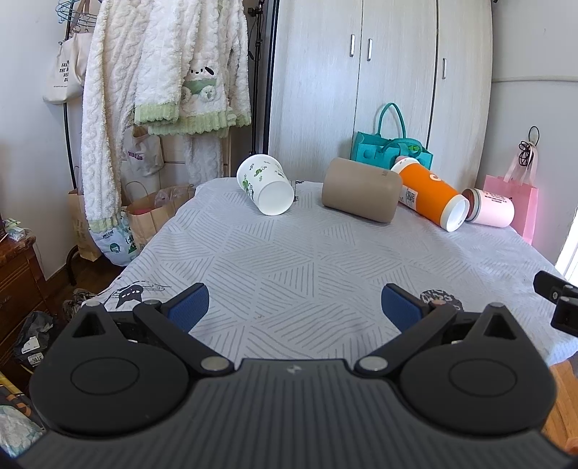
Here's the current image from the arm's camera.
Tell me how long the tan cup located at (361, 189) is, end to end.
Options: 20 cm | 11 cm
11 cm
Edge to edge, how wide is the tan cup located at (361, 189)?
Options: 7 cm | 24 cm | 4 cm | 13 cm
7 cm
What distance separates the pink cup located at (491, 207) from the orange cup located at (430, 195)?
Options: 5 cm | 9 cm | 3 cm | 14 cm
14 cm
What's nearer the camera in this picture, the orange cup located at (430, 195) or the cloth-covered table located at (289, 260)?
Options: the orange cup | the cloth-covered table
the cloth-covered table
